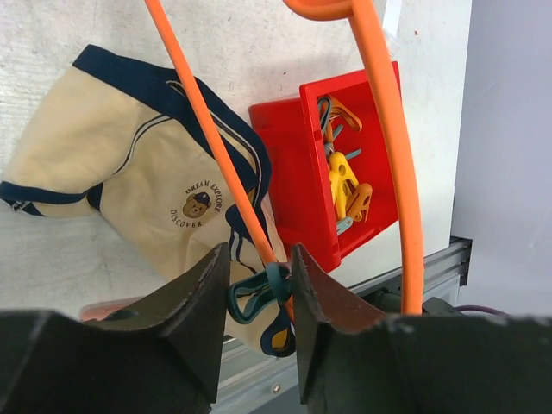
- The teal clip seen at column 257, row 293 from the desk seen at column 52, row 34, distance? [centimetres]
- Around 18.9 centimeters.
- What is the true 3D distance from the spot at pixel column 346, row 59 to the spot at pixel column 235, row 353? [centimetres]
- Around 31.9 centimeters.
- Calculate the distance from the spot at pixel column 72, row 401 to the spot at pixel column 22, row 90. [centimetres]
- Around 21.4 centimeters.
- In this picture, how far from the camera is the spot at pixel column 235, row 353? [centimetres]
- Around 31.8 centimeters.
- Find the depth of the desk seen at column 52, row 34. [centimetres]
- Around 19.4 centimeters.
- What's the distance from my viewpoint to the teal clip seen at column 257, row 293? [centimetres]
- Around 14.8 centimeters.
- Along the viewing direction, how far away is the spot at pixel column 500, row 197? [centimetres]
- Around 60.2 centimeters.
